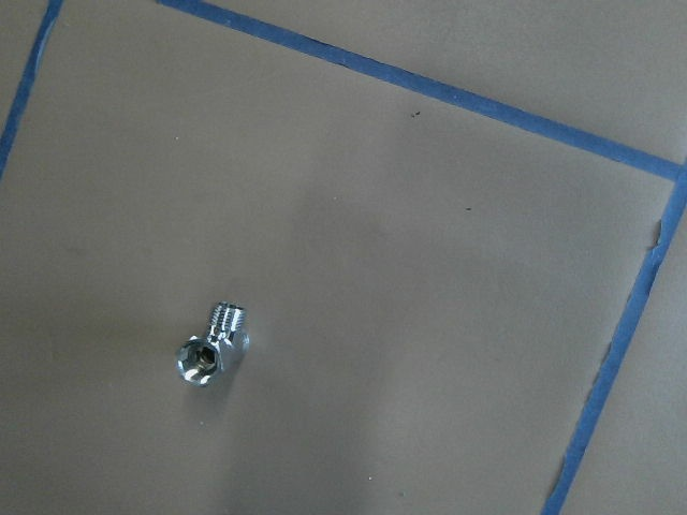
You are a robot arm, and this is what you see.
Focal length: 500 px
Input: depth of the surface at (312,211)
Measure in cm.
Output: 30.5
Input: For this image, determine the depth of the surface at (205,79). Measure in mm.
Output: 310
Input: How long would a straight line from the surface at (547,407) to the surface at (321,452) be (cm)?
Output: 13.9
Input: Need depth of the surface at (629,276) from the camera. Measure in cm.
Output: 28.9
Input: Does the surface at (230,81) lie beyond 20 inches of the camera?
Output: no
